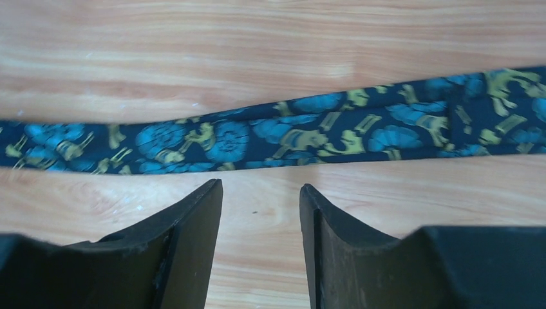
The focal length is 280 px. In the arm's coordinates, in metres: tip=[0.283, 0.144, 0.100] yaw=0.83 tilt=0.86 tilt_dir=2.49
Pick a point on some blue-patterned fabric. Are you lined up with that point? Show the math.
Blue-patterned fabric: at (467, 115)
Where the gripper would land if it went straight down: (275, 172)
Gap right in the image ≈ 0.149 m
Gap up in the image ≈ 0.044 m
Image right, in the arm's axes = (cos(yaw), sin(yaw)) = (cos(0.83), sin(0.83)) = (0.675, 0.738)
Image up, in the arm's axes = (-sin(yaw), cos(yaw)) = (-0.738, 0.675)
Move = gap right × image right + gap up × image up = 0.149 × (0.675, 0.738) + 0.044 × (-0.738, 0.675) = (0.068, 0.140) m
New position = tip + move = (0.283, 0.144) + (0.068, 0.140) = (0.351, 0.284) m
Distance to move = √(0.068² + 0.140²) = 0.156 m
Lined up (within 0.02 m)? 0.156 ≥ 0.02, so no
